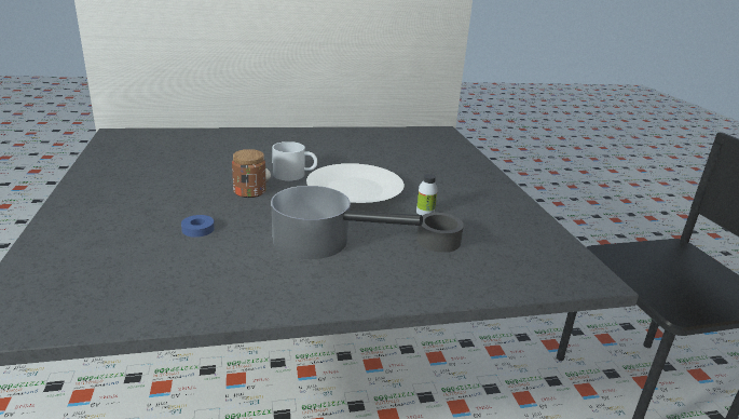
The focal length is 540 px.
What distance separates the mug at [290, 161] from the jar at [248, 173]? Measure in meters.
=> 0.16m
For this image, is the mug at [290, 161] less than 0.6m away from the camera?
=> no
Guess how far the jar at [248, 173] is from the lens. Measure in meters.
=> 1.34m
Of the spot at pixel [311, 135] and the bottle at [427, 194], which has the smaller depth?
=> the bottle at [427, 194]
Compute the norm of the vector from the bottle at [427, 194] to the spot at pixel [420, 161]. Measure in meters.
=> 0.38m
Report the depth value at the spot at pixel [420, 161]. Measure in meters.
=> 1.68m
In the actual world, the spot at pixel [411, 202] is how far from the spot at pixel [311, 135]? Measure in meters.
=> 0.58m
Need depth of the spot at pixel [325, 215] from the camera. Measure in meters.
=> 1.26m
